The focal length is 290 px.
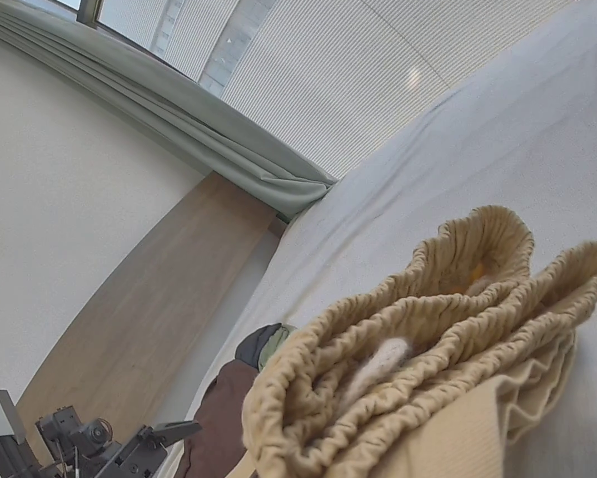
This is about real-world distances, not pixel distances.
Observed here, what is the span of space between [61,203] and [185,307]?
0.679m

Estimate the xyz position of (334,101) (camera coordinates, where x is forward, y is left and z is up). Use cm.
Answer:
(121.0, -15.1, 58.5)

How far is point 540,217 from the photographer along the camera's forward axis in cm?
25.4

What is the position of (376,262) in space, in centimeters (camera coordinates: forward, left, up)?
(48.6, -13.2, -3.8)

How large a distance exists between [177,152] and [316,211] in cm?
77.1

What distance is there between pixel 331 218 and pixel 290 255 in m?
0.208

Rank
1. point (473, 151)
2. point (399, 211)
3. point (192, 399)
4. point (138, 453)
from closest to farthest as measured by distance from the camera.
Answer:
point (138, 453) → point (473, 151) → point (399, 211) → point (192, 399)

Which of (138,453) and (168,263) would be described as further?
(168,263)

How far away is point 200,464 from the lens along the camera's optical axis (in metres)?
0.381

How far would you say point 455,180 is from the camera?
1.503 feet

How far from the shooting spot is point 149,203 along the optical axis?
1.204m

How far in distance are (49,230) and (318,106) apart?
1.183 meters

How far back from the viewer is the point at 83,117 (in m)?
1.239

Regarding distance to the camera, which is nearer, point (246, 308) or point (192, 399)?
point (192, 399)

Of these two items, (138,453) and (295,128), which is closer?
(138,453)

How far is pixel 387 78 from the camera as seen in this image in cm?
109.5

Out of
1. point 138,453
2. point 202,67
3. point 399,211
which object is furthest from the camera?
point 202,67

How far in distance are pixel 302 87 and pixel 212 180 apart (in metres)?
0.589

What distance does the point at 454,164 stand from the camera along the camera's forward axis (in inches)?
19.74

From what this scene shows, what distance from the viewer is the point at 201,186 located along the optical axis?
1.344 metres

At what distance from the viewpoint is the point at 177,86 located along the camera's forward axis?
1.189 m

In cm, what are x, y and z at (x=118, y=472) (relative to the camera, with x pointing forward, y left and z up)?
(19.4, 18.5, -22.0)
